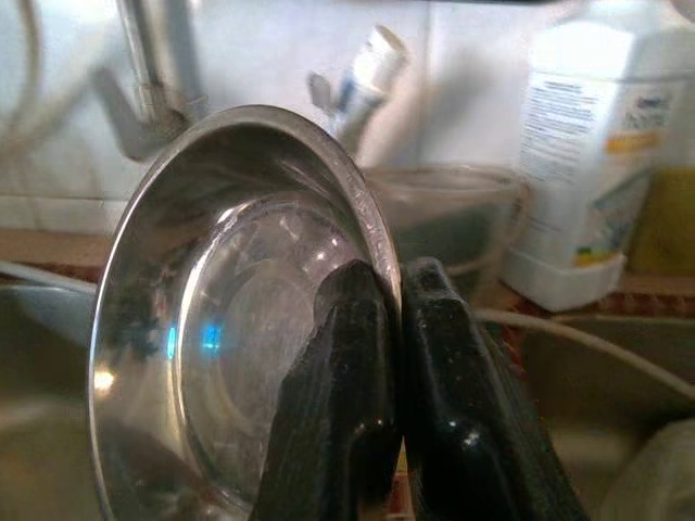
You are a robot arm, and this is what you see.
Of the point at (469,379) and the point at (199,46), the one farther from the camera is the point at (199,46).
The z-distance from the camera to the point at (54,115) is 38 cm.
In the real scene, the point at (92,193) and the point at (54,115) are separated by 7 cm, point to point.
The distance between the camera and the point at (276,206) comes out to 17 cm.
Of the point at (339,121) and the point at (92,193), the lower depth value goes to the point at (339,121).
A string stretched from the point at (276,206) to the point at (339,121) would measure 14 cm.
The distance between the lens and the point at (241,63) is 35 cm.
